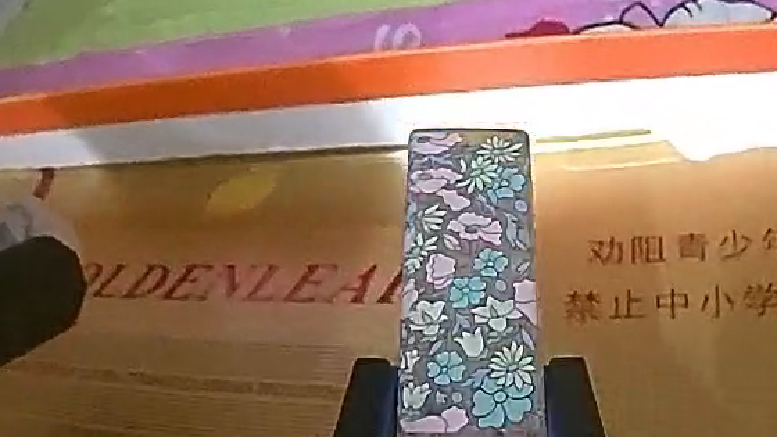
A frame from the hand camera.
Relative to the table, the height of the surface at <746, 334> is 0.00m.
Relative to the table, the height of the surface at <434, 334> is 0.06m.
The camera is 0.16m above the table.
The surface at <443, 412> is 0.06m above the table.
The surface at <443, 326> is 0.06m above the table.
